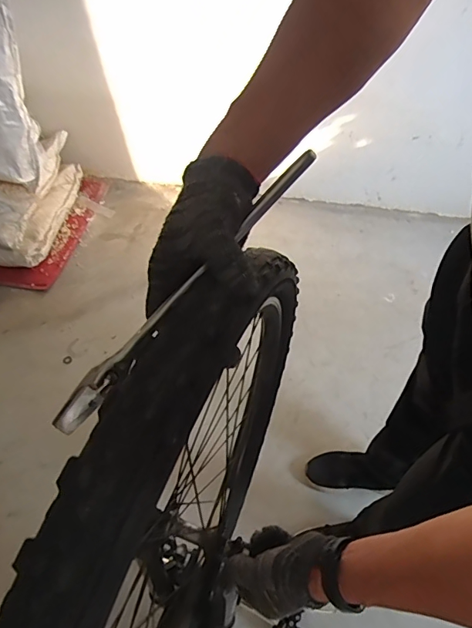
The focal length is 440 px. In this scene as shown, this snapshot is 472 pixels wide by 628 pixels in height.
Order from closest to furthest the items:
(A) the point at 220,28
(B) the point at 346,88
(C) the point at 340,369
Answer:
(B) the point at 346,88 → (C) the point at 340,369 → (A) the point at 220,28

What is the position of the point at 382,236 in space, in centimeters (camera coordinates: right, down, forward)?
(54.1, -28.5, 161.0)

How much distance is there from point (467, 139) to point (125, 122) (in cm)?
120.1

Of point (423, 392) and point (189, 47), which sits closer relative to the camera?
point (423, 392)

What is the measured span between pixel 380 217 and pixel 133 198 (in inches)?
37.77

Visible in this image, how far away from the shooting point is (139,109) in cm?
170.3

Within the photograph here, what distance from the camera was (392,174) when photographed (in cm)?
154.0

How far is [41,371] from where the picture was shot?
1356 millimetres

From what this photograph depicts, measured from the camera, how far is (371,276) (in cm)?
151.8

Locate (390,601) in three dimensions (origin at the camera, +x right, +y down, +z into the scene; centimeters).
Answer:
(12.4, 23.1, 34.0)

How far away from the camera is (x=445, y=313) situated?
89.2cm

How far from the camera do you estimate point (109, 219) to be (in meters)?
1.704

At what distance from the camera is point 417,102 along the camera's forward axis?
1.335m

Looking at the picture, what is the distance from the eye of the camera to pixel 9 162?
1325 mm

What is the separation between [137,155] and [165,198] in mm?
193

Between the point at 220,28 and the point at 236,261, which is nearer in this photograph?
the point at 236,261

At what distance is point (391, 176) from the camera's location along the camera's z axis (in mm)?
1545

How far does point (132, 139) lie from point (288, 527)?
58.83 inches

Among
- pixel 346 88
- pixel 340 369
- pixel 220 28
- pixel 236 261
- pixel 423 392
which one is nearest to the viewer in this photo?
pixel 236 261

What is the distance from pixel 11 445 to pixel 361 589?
1150 mm

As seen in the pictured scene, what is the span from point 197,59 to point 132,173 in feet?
1.733

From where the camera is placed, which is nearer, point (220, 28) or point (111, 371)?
point (111, 371)

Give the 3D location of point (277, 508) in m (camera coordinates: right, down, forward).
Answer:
(0.109, 0.511, 1.128)
